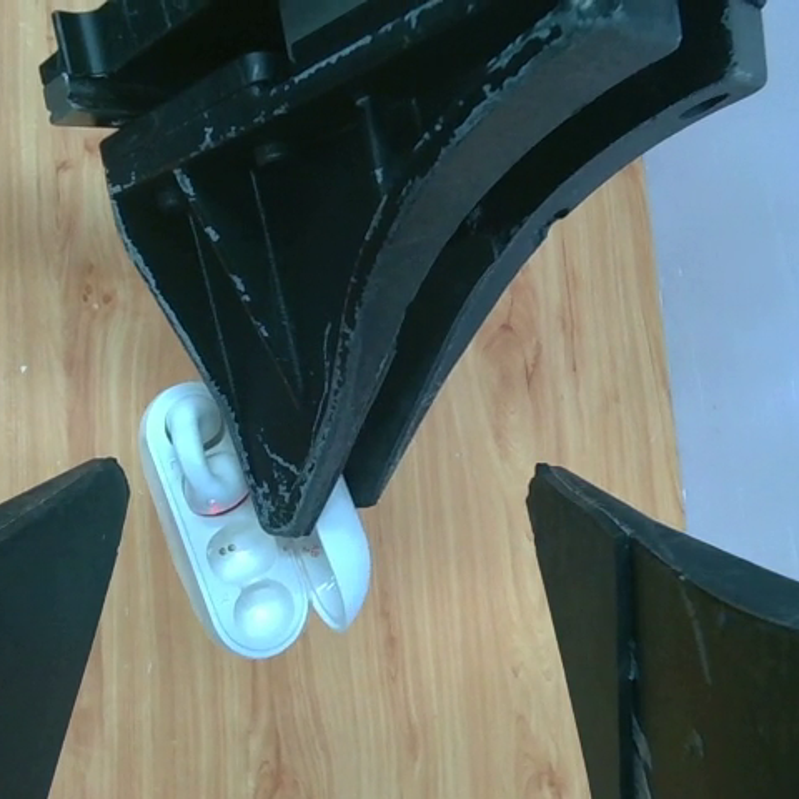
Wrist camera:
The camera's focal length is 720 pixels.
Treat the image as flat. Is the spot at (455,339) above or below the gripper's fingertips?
above
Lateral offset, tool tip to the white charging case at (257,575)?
left 1.7 centimeters
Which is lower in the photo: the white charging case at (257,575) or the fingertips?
the white charging case at (257,575)
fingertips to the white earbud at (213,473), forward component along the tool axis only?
~0.7 centimeters
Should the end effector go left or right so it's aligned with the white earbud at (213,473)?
left
